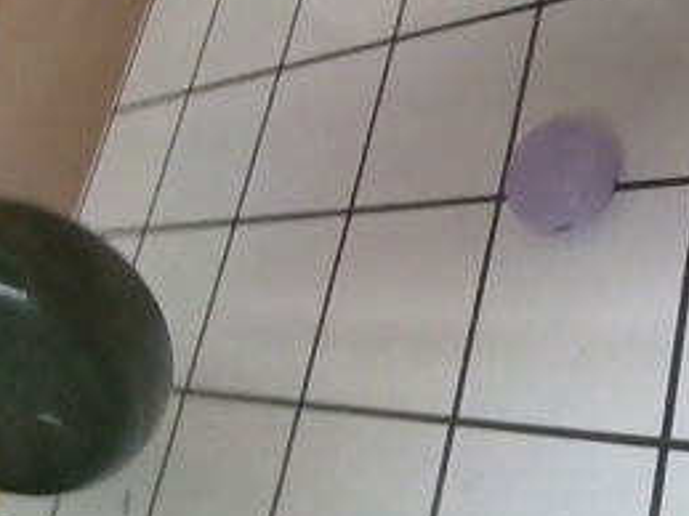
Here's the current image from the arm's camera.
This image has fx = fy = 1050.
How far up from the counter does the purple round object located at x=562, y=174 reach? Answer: 21 mm
